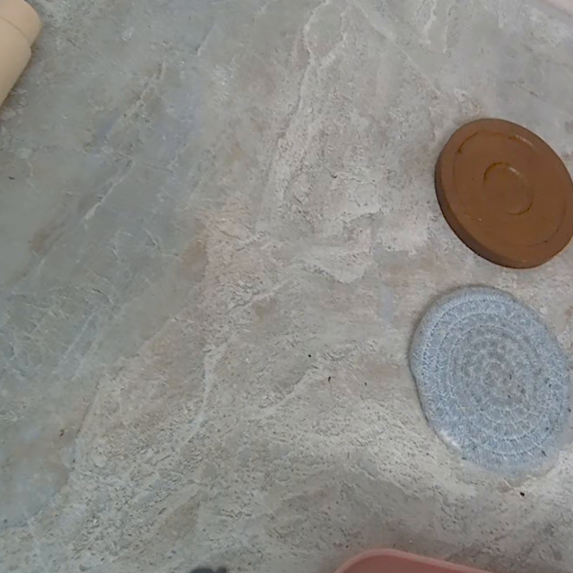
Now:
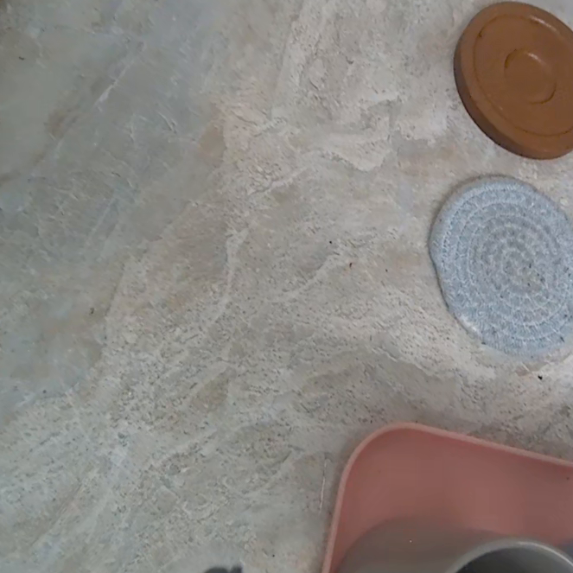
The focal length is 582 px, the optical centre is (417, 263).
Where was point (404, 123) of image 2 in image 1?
[386, 235]
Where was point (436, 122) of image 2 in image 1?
[417, 233]
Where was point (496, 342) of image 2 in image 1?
[477, 457]
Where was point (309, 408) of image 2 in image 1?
[283, 533]
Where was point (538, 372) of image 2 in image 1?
[520, 489]
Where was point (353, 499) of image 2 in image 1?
out of view
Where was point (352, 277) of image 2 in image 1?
[330, 392]
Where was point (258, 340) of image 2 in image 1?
[232, 461]
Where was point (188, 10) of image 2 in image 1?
[178, 129]
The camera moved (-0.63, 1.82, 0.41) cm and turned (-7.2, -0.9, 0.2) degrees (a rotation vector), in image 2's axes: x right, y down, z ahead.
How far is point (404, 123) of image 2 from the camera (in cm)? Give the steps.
Same point in image 1: (386, 235)
Lens distortion: small, but non-square pixels can throw off triangulation
Depth ~ 36.8 cm
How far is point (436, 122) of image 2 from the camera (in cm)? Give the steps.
Same point in image 1: (417, 233)
Lens distortion: small, but non-square pixels can throw off triangulation
Depth ~ 37.6 cm
